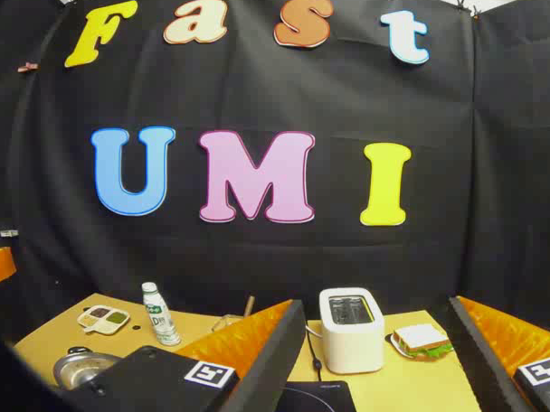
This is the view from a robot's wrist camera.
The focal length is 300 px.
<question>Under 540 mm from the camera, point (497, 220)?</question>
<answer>No.</answer>
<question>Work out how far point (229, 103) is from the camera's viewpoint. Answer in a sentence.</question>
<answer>The depth of point (229, 103) is 962 mm.</answer>
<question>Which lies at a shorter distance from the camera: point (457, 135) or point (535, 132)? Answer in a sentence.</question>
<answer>Depth-wise, of point (457, 135) and point (535, 132), the nearer is point (535, 132).</answer>
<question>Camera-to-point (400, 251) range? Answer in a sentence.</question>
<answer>Measured from the camera, point (400, 251) is 984 mm away.</answer>
